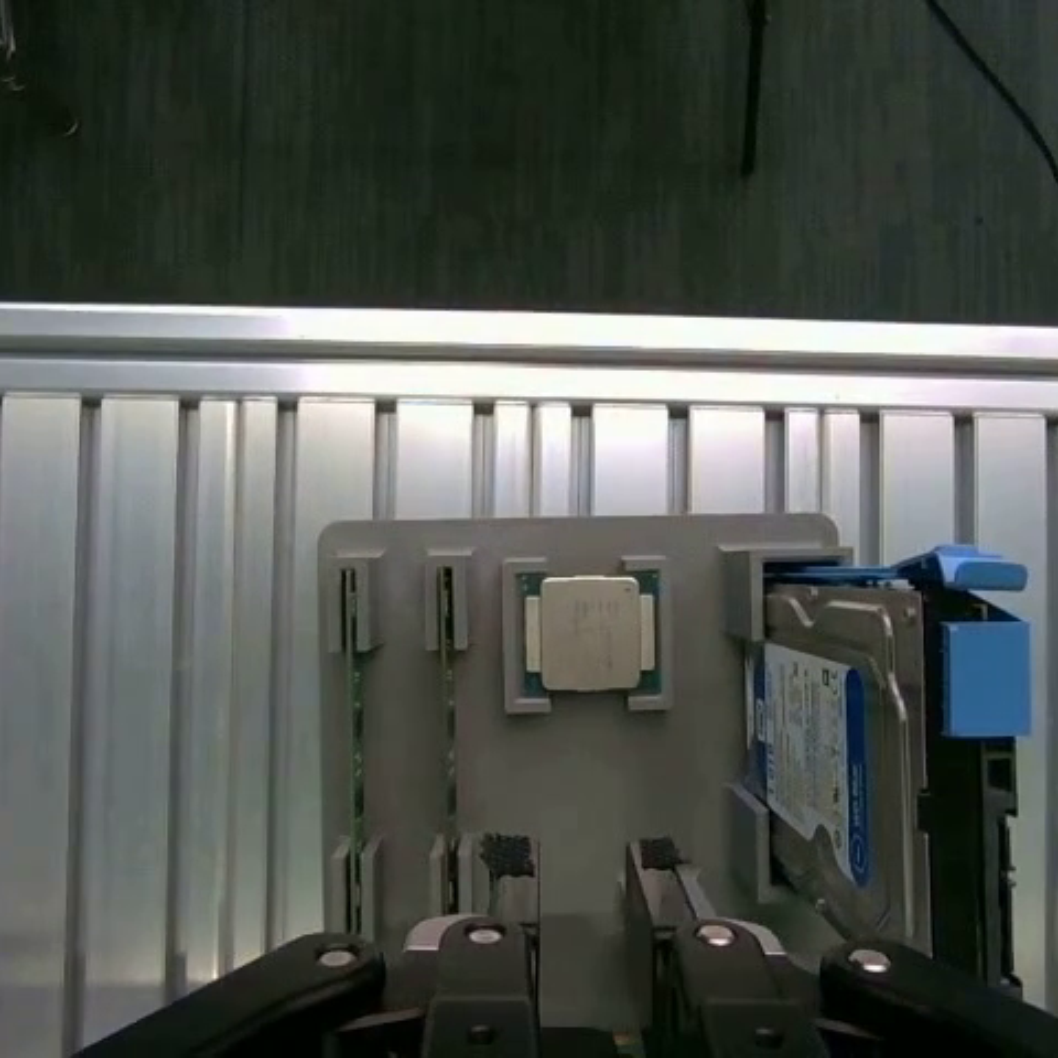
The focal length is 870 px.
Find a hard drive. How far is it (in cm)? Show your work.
Location: (838, 666)
Edges: (833, 586), (840, 930)
Span in pixels = √((840 − 833)² + (930 − 586)²) = 344 px
Physical span ≈ 9.8 cm
Depth = focal length × physical span ÷ span in pixels = 870 × 9.8 ÷ 344 = 24.8 cm
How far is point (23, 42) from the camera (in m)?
1.10
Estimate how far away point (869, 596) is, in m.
0.23
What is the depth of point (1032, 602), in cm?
36.0
